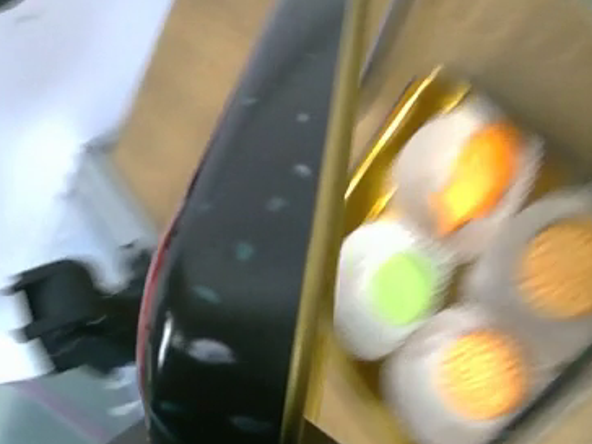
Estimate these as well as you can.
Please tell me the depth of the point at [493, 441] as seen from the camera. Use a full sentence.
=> From where the picture was taken, the point at [493, 441] is about 0.371 meters away.
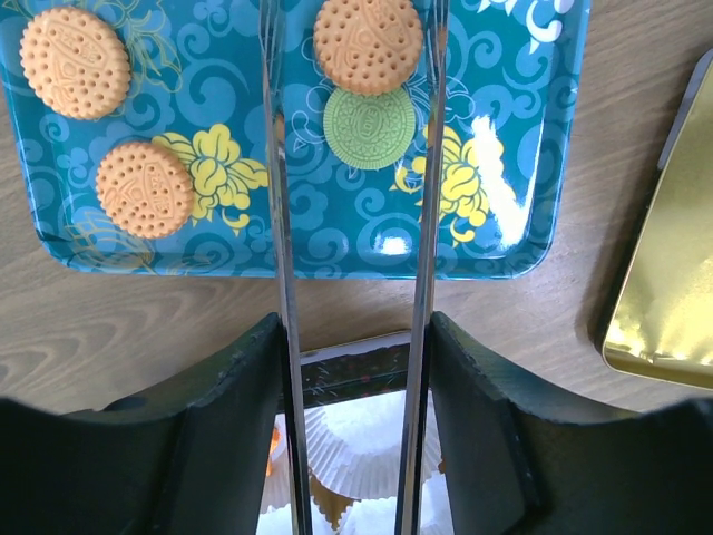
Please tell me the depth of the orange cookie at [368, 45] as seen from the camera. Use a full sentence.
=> From where the picture was taken, the orange cookie at [368, 45] is about 0.189 meters away.
